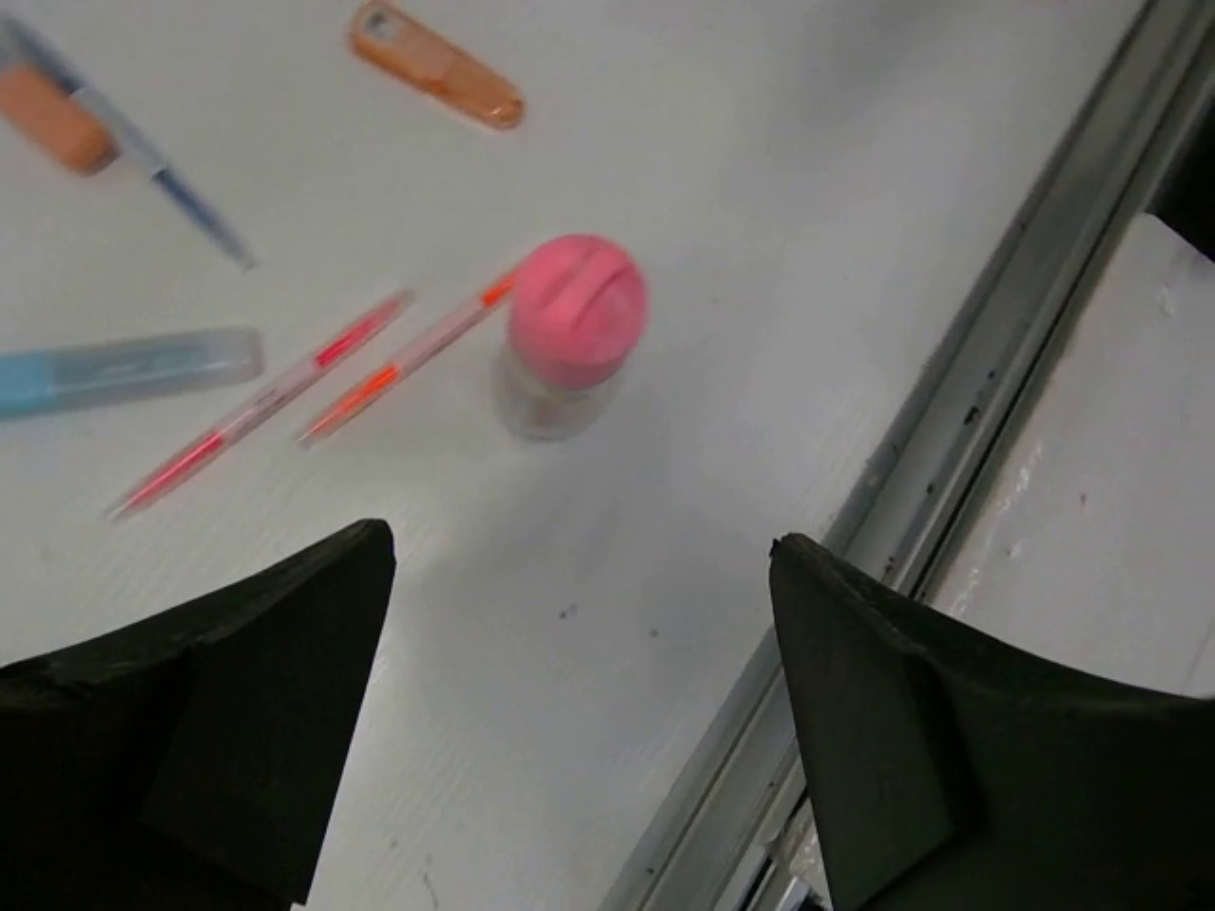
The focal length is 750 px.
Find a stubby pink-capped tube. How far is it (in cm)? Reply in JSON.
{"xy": [579, 304], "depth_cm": 21.4}
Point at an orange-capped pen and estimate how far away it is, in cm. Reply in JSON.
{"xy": [475, 308], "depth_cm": 33.6}
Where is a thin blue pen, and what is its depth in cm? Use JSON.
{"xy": [35, 48], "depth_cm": 31.9}
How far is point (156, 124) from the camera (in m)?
0.325
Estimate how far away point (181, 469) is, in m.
0.306
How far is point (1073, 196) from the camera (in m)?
0.419
